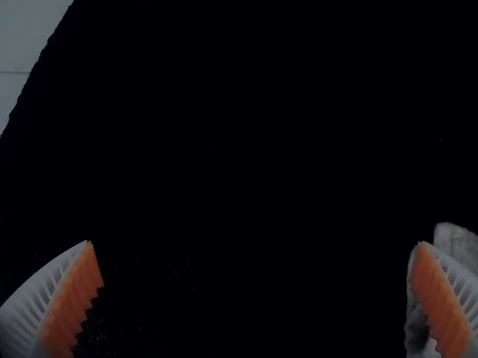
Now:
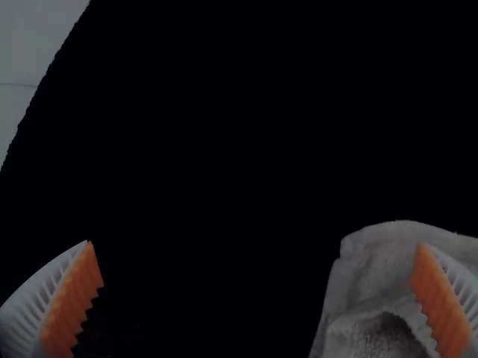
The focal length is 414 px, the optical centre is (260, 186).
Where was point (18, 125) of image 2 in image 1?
[9, 114]
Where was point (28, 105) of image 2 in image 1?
[20, 93]
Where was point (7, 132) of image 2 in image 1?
out of view
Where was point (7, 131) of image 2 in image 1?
out of view
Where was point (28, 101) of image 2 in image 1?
[19, 89]
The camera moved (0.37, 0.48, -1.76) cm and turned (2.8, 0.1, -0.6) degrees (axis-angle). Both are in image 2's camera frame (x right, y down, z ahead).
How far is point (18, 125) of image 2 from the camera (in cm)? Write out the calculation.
Match in image 1: (9, 114)
Lens distortion: too large to triangulate
Depth by eye: about 26.4 cm
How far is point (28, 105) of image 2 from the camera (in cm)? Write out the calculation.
Match in image 1: (20, 93)
Lens distortion: too large to triangulate
Depth by eye: about 28.0 cm
